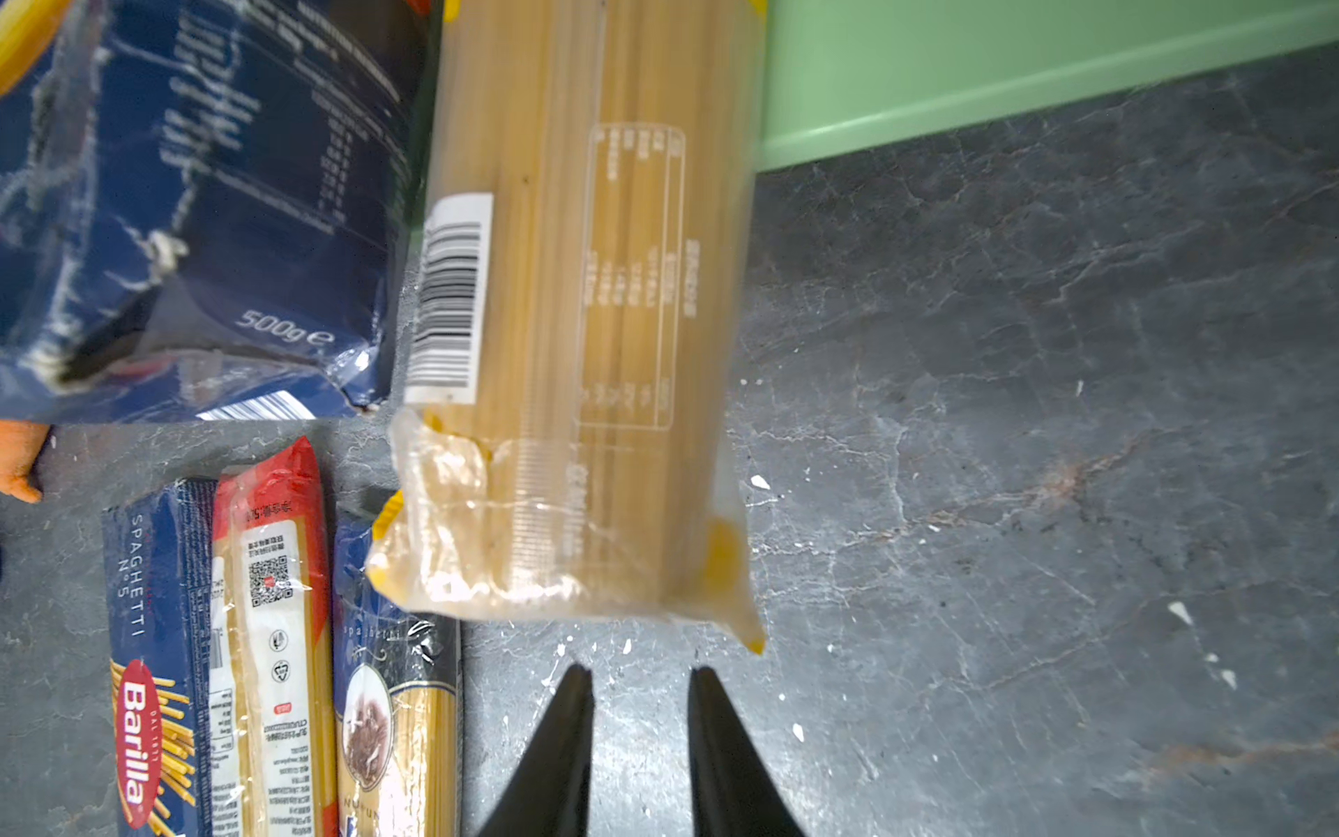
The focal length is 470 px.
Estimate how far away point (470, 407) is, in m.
0.09
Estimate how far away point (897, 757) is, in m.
0.20
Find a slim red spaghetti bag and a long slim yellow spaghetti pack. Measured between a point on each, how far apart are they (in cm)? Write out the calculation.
Slim red spaghetti bag: pixel (272, 559), depth ~ 26.5 cm
Long slim yellow spaghetti pack: pixel (565, 507), depth ~ 8.4 cm
Offset in the image plane ~ 20.4 cm
Depth offset = 26.5 - 8.4 = 18.1 cm
Total distance = sqrt(offset in the image plane**2 + depth offset**2) = sqrt(20.4**2 + 18.1**2) = 27.3 cm
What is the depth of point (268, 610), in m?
0.26
